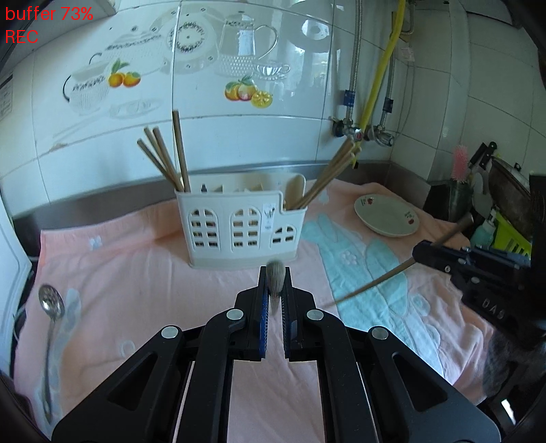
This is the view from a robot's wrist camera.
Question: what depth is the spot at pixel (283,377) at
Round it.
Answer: I'd estimate 20 centimetres.

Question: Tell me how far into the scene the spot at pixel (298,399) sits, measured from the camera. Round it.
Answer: The camera is 18 centimetres from the spot at pixel (298,399).

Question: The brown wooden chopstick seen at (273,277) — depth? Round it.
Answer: The brown wooden chopstick seen at (273,277) sits about 12 centimetres away.

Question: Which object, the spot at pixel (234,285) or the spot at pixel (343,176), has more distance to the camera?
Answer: Looks like the spot at pixel (343,176).

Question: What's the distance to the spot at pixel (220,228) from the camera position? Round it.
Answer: The camera is 30 centimetres from the spot at pixel (220,228).

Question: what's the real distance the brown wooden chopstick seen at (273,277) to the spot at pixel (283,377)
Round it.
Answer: My estimate is 18 centimetres.

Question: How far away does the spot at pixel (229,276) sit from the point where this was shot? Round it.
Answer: Approximately 33 centimetres.

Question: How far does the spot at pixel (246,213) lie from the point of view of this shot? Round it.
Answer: 29 centimetres from the camera.

